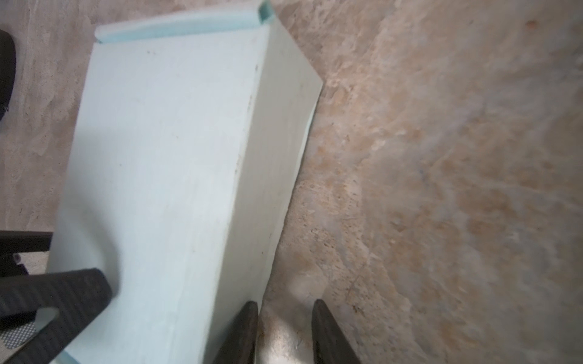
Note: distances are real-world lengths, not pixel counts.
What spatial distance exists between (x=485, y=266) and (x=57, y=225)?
20.0cm

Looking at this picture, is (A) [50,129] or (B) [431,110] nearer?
(B) [431,110]

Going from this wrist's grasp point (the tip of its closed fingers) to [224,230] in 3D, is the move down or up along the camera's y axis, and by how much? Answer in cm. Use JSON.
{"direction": "up", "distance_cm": 3.9}

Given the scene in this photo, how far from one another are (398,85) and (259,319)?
0.126 meters

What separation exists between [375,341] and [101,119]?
6.41 inches

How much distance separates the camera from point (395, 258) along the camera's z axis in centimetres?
8.8

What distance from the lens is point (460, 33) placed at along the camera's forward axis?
0.276 feet

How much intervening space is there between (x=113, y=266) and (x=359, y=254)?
11.1 centimetres

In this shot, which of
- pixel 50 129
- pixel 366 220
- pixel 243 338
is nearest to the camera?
pixel 243 338

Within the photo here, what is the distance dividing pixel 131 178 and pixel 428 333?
0.141 metres

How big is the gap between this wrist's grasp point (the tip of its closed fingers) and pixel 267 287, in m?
0.016

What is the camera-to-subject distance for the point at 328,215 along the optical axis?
0.325ft

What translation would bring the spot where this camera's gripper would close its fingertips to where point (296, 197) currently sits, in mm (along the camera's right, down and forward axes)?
(9, -49, 11)

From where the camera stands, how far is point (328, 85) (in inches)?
4.04

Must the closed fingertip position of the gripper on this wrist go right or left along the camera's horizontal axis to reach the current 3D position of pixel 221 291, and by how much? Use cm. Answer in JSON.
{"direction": "left", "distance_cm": 2.1}

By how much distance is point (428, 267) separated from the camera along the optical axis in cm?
8.4

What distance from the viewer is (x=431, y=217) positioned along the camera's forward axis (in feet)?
0.277

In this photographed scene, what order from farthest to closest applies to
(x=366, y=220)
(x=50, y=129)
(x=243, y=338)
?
(x=50, y=129), (x=366, y=220), (x=243, y=338)

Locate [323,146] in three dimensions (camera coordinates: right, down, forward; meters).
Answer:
(0.021, -0.023, 0.102)

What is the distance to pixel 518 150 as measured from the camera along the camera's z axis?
0.249ft

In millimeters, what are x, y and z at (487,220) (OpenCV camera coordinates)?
(79, 9, 78)

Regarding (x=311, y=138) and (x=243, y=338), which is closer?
(x=243, y=338)

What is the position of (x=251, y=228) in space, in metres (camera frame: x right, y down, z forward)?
(-0.012, 0.013, 0.085)

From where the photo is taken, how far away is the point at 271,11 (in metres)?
0.072

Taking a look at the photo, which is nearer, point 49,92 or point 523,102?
point 523,102

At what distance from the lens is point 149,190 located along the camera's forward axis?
8.8 cm

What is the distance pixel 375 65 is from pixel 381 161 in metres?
0.042
